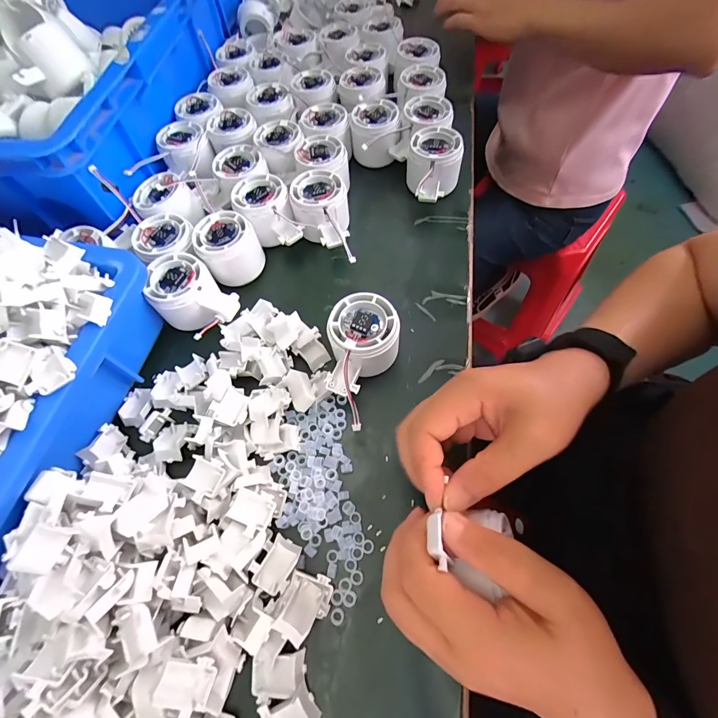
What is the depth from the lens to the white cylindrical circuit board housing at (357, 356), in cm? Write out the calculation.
Opposite edges: (357, 292), (357, 431)
Actual size parallel to the image plane ≈ 11.5 cm
Apparent size = 431 − 292 = 139 px
Focal length ≈ 360 px
Distance = focal length × actual size ÷ apparent size = 360 × 11.5 ÷ 139 = 29.8 cm
